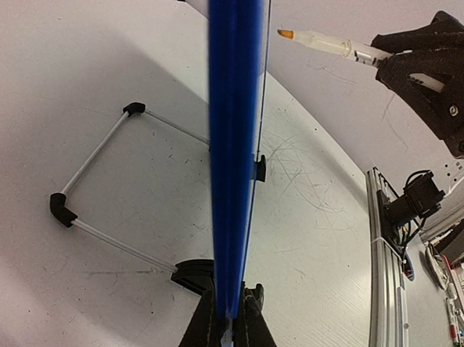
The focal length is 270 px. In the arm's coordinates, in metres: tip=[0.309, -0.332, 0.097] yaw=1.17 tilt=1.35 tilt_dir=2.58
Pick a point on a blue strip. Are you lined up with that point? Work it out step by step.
Blue strip: at (235, 0)
Spot straight below the gripper: (143, 332)
Offset right in the image ≈ -0.056 m, after correcting for the viewing angle (in raw pixels, the point is right of the landing spot)
Offset up in the image ≈ -0.002 m
Image right, in the arm's axes = (cos(yaw), sin(yaw)) = (cos(1.17), sin(1.17)) = (0.390, 0.921)
Image up, in the arm's axes = (-sin(yaw), cos(yaw)) = (-0.921, 0.390)
Move = offset right × image right + offset up × image up = -0.056 × (0.390, 0.921) + (-0.002) × (-0.921, 0.390) = (-0.020, -0.052) m
New position = tip + move = (0.309, -0.332) + (-0.020, -0.052) = (0.289, -0.384) m
Length of the move = √((-0.020)² + (-0.052)²) = 0.056 m
Lined up (within 0.02 m)? 0.056 ≥ 0.02, so no
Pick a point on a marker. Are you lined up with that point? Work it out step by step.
Marker: at (355, 51)
Spot straight below the gripper: (143, 332)
Offset right in the image ≈ 0.013 m
Offset up in the image ≈ 0.088 m
Image right, in the arm's axes = (cos(yaw), sin(yaw)) = (cos(1.17), sin(1.17)) = (0.390, 0.921)
Image up, in the arm's axes = (-sin(yaw), cos(yaw)) = (-0.921, 0.390)
Move = offset right × image right + offset up × image up = 0.013 × (0.390, 0.921) + 0.088 × (-0.921, 0.390) = (-0.076, 0.046) m
New position = tip + move = (0.309, -0.332) + (-0.076, 0.046) = (0.233, -0.286) m
Length of the move = √((-0.076)² + 0.046²) = 0.089 m
Lined up (within 0.02 m)? 0.089 ≥ 0.02, so no
